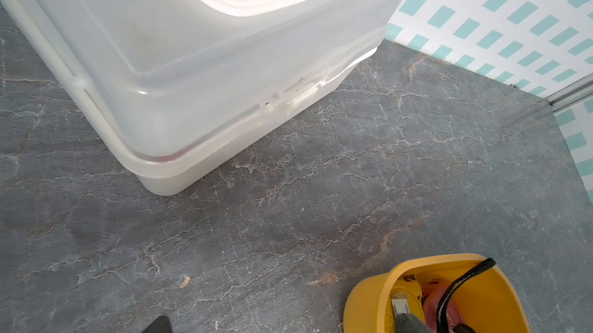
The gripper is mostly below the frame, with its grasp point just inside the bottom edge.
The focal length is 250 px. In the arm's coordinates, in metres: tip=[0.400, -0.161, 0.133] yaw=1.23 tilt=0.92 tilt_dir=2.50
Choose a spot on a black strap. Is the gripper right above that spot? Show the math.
Black strap: at (463, 330)
Going straight down, the gripper lands at: (226, 317)
Offset right in the picture ≈ 0.223 m
Offset up in the picture ≈ -0.014 m
Picture right, in the arm's axes = (cos(yaw), sin(yaw)) = (cos(1.23), sin(1.23)) = (0.334, 0.942)
Picture up, in the arm's axes = (-sin(yaw), cos(yaw)) = (-0.942, 0.334)
Move = offset right * picture right + offset up * picture up = 0.223 * (0.334, 0.942) + (-0.014) * (-0.942, 0.334) = (0.088, 0.205) m
Goal = tip + move = (0.400, -0.161) + (0.088, 0.205) = (0.488, 0.044) m
Distance to move = sqrt(0.088^2 + 0.205^2) = 0.223 m
Lined up (within 0.02 m)? 0.223 >= 0.02, so no
